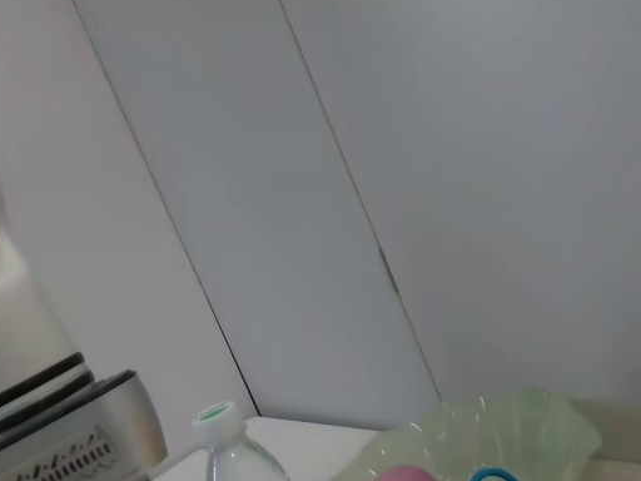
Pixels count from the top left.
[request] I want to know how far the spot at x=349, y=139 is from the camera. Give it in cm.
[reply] 67.5
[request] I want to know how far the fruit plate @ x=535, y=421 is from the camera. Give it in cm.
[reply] 60.8
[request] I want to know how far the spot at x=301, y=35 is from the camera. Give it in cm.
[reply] 66.9
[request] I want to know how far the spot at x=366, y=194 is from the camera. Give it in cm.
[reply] 68.7
